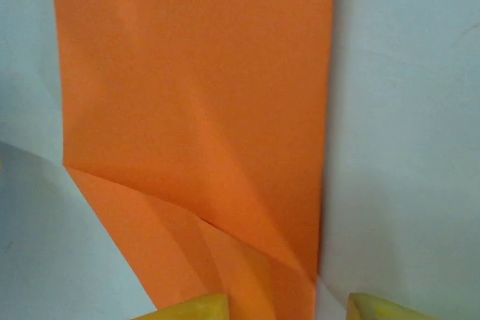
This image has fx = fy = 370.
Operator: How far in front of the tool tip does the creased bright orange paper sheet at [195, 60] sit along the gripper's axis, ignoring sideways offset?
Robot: 3.7 cm
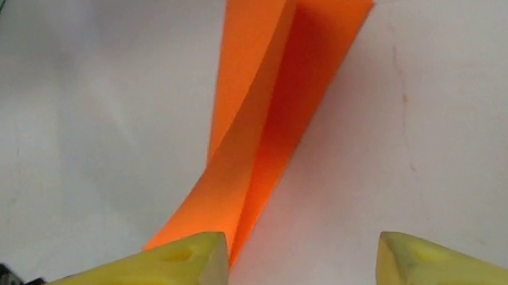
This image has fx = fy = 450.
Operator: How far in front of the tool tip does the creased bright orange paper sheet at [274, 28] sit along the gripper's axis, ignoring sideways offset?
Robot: 11.2 cm
